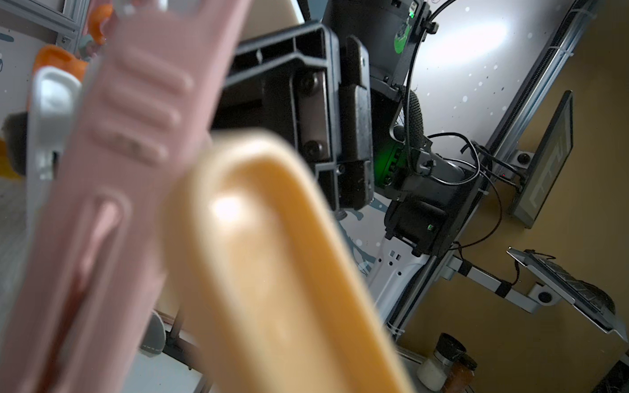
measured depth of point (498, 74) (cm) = 78.8
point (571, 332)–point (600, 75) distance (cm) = 69.3
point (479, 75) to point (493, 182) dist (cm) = 24.1
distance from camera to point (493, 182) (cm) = 81.5
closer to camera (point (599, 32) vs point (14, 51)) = point (14, 51)
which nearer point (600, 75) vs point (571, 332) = point (600, 75)
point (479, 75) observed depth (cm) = 78.3
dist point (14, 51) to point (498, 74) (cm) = 106.6
